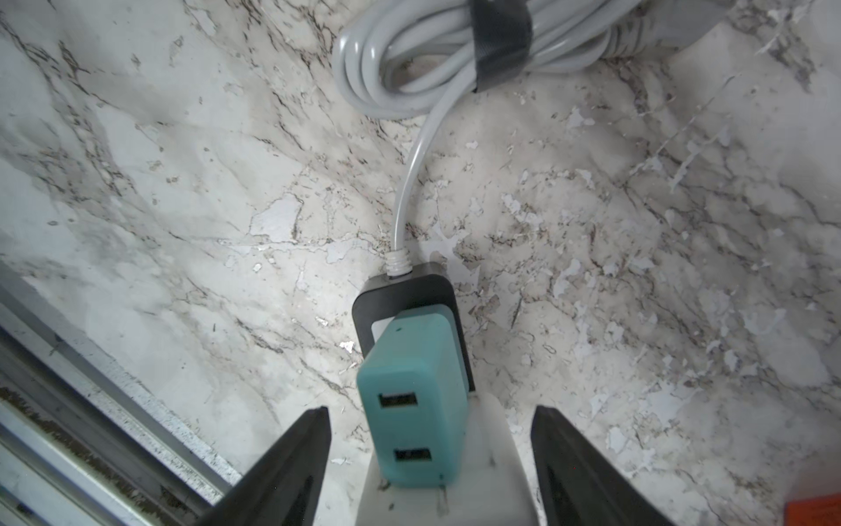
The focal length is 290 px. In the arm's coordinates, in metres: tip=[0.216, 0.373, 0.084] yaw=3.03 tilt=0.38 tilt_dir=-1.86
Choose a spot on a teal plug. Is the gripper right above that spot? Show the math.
Teal plug: at (413, 375)
Where the gripper would land: (424, 429)
Gap right in the picture ≈ -0.004 m
Gap up in the picture ≈ 0.021 m
Picture right, in the arm's axes = (cos(yaw), sin(yaw)) = (cos(3.03), sin(3.03)) = (-0.994, 0.111)
Picture up, in the arm's axes = (-sin(yaw), cos(yaw)) = (-0.111, -0.994)
Move = gap right × picture right + gap up × picture up = -0.004 × (-0.994, 0.111) + 0.021 × (-0.111, -0.994) = (0.002, -0.021) m
New position = tip + move = (0.216, 0.373) + (0.002, -0.021) = (0.218, 0.352) m
Length of the move = √(0.002² + (-0.021)²) = 0.021 m
Lined up (within 0.02 m)? 0.021 ≥ 0.02, so no
